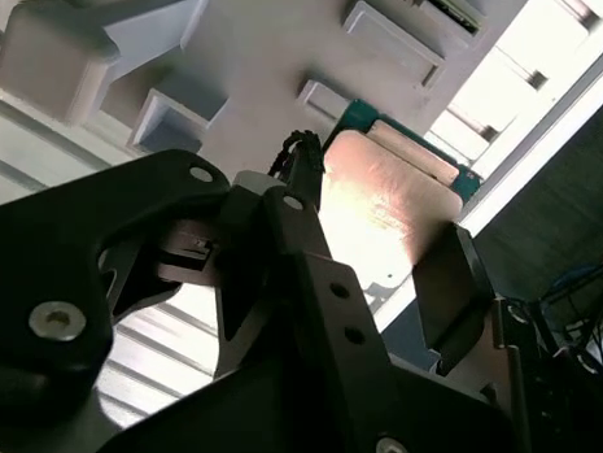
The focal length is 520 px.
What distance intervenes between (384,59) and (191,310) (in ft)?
0.758

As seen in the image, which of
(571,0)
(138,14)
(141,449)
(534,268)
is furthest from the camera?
(534,268)

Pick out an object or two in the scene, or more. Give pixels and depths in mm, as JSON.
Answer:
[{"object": "grey fixture plate", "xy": [256, 11], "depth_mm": 279}, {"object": "cpu", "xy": [387, 222], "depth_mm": 152}]

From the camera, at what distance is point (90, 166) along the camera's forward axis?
1.123 feet

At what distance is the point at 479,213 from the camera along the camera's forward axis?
0.329m

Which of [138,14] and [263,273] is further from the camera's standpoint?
[138,14]

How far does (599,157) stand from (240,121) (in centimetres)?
109.9

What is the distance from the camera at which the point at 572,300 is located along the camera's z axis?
1.234 m

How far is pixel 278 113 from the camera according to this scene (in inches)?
12.02

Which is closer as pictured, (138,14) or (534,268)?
(138,14)

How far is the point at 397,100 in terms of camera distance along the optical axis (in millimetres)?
292

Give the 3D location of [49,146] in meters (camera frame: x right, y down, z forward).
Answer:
(-0.158, -0.051, 0.338)

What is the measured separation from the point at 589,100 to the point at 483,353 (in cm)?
24.1

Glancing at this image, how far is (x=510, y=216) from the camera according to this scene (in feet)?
4.036

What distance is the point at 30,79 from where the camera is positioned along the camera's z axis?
0.164 meters

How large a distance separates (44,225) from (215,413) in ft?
0.132

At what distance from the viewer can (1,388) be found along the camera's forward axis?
0.206 feet

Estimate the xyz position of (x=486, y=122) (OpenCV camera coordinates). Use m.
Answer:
(0.111, -0.062, 0.301)
